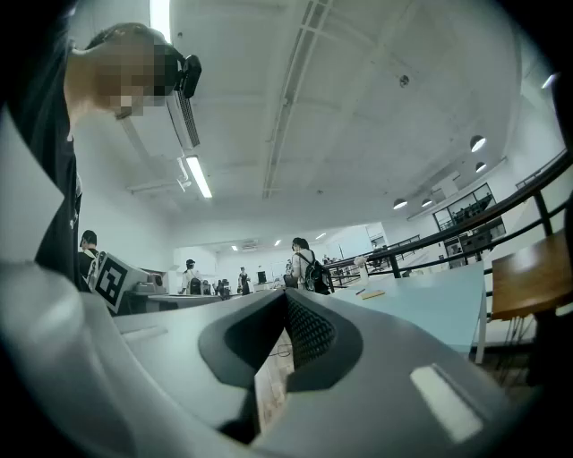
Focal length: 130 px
How far into the scene is the spot at pixel (284,122), counting from the camera (metres)? Roughly is fine. 2.1
Which is closer to where the photo was taken from, the spot at pixel (256,159) or the spot at pixel (253,232)? spot at pixel (256,159)
The spot at pixel (381,220) to the spot at pixel (256,159), how far (metres)? Roughly is fine. 5.4
Can you tell me whether the spot at pixel (217,172) or the spot at pixel (381,220) is closer to the camera? spot at pixel (217,172)
please estimate depth for the spot at pixel (320,159)
I need it in metres. Roughly is fine. 3.3
What depth does the camera see the spot at pixel (267,164) at (metres)? Roughly is fine. 3.0
For the log: distance between the spot at pixel (284,122) and the spot at pixel (267,164) (metres)? Roughly is fine. 1.0
